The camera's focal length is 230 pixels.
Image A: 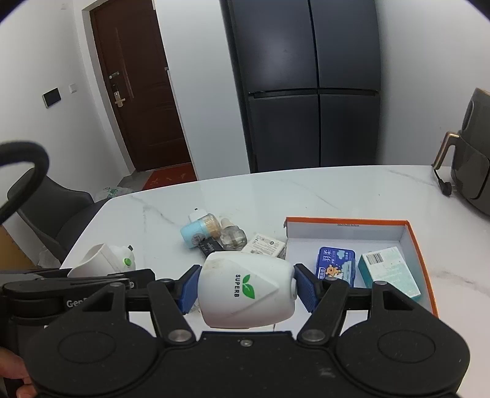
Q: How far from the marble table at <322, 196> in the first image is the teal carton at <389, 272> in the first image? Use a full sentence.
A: The actual distance between the teal carton at <389, 272> in the first image and the marble table at <322, 196> in the first image is close to 25.6 centimetres.
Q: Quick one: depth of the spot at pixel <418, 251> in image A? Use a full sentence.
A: The spot at pixel <418, 251> in image A lies at roughly 28.3 centimetres from the camera.
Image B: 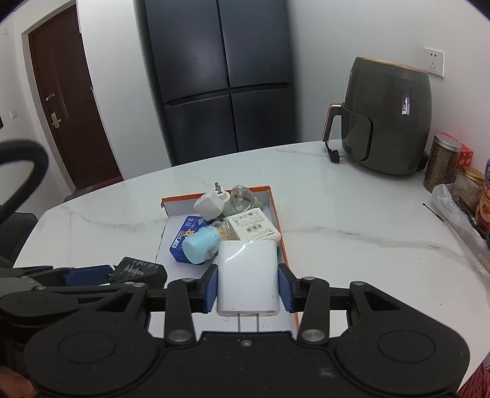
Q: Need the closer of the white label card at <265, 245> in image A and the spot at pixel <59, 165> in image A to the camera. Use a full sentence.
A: Out of the white label card at <265, 245> in image A and the spot at pixel <59, 165> in image A, closest to the camera is the white label card at <265, 245> in image A.
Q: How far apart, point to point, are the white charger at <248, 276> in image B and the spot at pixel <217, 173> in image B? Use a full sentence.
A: The straight-line distance between the white charger at <248, 276> in image B and the spot at pixel <217, 173> in image B is 51.3 centimetres.
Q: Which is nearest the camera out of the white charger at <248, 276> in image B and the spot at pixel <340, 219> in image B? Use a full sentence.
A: Comparing the white charger at <248, 276> in image B and the spot at pixel <340, 219> in image B, the smaller distance from the camera belongs to the white charger at <248, 276> in image B.
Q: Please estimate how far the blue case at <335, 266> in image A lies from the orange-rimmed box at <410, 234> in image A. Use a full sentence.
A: The Euclidean distance from the blue case at <335, 266> in image A to the orange-rimmed box at <410, 234> in image A measures 15.5 centimetres.
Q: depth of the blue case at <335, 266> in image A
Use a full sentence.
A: Along the camera's viewing axis, the blue case at <335, 266> in image A is 31.2 centimetres out.
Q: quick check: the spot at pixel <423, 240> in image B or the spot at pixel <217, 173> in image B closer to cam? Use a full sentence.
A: Of the two, the spot at pixel <423, 240> in image B and the spot at pixel <217, 173> in image B, the one nearest the camera is the spot at pixel <423, 240> in image B.
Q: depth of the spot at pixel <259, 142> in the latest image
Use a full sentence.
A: Judging by eye, the spot at pixel <259, 142> in the latest image is 148.2 centimetres from the camera.
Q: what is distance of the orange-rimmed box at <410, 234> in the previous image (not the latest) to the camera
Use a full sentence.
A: The camera is separated from the orange-rimmed box at <410, 234> in the previous image (not the latest) by 31.8 centimetres.
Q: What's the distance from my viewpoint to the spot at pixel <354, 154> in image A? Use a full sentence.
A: Relative to the camera, the spot at pixel <354, 154> in image A sits at a depth of 132.9 centimetres.
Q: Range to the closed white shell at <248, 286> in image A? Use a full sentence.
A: The closed white shell at <248, 286> in image A appears at a camera distance of 11.6 centimetres.
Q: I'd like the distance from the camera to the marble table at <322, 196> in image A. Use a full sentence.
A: The marble table at <322, 196> in image A appears at a camera distance of 50.1 centimetres.
